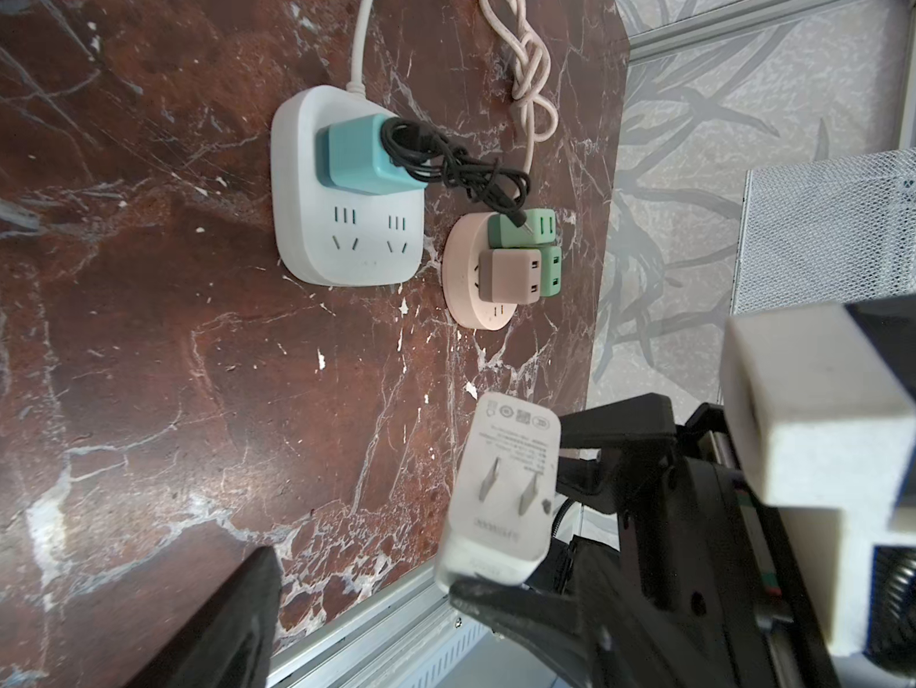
(1) With fake shallow focus locked on the nearest part of the scene, which of the round pink socket or the plug would look softer?
Solution: the round pink socket
(2) If you moved straight from the lens to each object at the same pace, which trip, to the plug or the white socket block at (371, 242), would be quicker?
Solution: the plug
